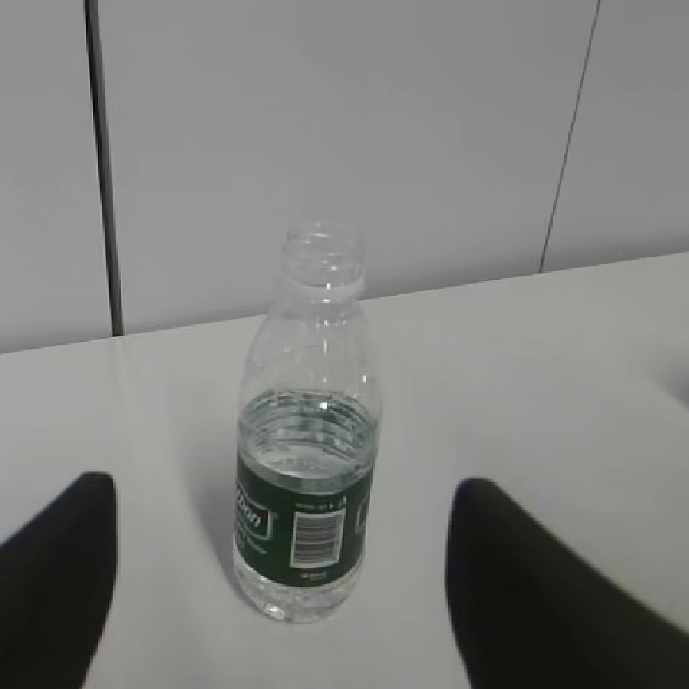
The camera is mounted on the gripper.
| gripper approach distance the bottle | 14 cm |
